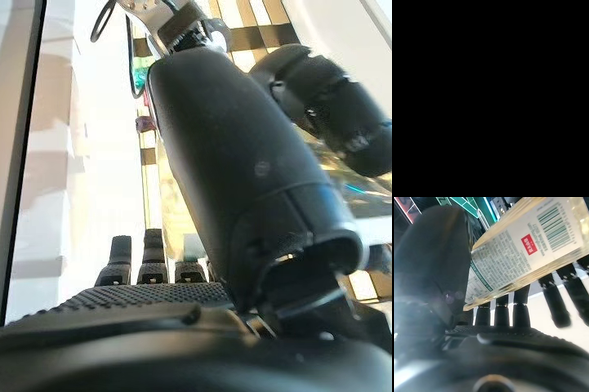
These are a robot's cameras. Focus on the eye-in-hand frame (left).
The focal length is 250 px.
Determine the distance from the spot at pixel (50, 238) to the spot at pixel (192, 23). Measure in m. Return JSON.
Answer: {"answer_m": 0.211}
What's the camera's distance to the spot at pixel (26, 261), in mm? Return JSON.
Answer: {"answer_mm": 201}
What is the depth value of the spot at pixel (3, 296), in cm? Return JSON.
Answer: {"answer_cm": 20.2}
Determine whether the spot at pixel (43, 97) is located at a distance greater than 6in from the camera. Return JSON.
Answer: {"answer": true}
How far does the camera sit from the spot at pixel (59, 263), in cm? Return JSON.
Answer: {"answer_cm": 19.8}
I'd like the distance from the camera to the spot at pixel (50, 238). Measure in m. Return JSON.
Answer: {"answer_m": 0.204}
